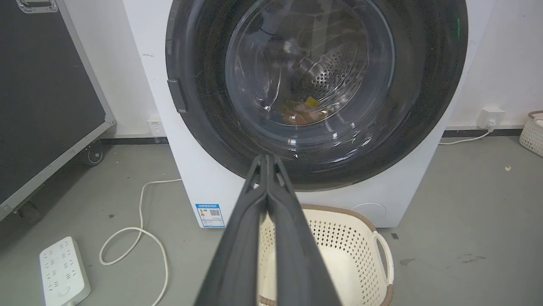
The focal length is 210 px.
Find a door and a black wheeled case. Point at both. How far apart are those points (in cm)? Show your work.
Door: pixel (424, 106), depth ~ 35.5 cm
Black wheeled case: pixel (42, 106), depth ~ 71.2 cm
Gap across the image ~ 110.9 cm
Depth gap = 71.2 - 35.5 = 35.7 cm
Straight-line distance = sqrt(gap across the image**2 + depth gap**2) = sqrt(110.9**2 + 35.7**2) = 116.5 cm
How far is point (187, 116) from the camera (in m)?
0.400
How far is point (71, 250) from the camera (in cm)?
60.7
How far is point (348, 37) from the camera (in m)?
0.364
